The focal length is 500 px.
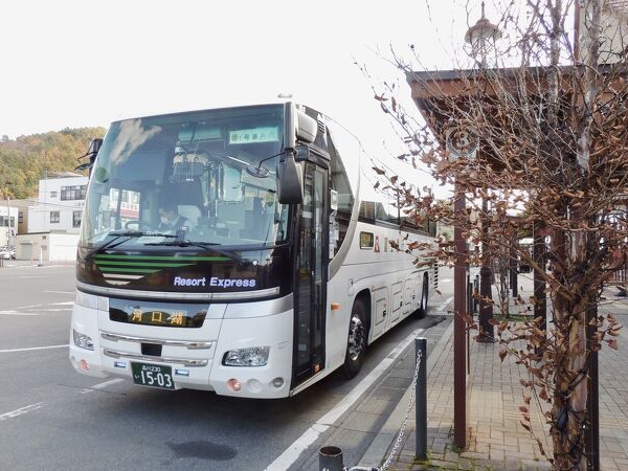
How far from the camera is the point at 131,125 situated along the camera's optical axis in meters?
5.28

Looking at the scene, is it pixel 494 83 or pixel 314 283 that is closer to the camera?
pixel 494 83

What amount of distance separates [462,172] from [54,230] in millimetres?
76375

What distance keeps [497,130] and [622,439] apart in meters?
3.32

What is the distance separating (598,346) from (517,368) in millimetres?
4573

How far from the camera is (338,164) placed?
248 inches

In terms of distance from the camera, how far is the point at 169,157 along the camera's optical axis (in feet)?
16.3

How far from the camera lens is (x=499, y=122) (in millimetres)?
2914

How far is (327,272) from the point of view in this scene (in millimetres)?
5492

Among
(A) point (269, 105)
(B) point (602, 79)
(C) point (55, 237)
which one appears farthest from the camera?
(C) point (55, 237)

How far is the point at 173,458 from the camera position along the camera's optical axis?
13.7 feet

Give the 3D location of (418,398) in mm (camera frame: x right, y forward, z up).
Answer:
(835, 4025, -1306)

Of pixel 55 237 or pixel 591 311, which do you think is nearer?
pixel 591 311

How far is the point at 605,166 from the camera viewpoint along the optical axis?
8.55ft

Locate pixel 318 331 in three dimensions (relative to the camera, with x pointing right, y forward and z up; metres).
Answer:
(0.05, 5.29, -1.01)

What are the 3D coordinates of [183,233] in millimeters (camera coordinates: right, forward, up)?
(-1212, 4618, 15)

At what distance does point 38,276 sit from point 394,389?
27.1 metres

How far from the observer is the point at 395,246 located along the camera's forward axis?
3284 mm

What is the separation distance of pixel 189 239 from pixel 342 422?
2.45 meters

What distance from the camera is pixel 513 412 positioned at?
5.20 m

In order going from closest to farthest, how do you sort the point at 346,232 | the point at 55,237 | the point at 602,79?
1. the point at 602,79
2. the point at 346,232
3. the point at 55,237

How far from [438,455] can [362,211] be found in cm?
381

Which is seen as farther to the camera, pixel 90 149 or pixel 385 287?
pixel 385 287
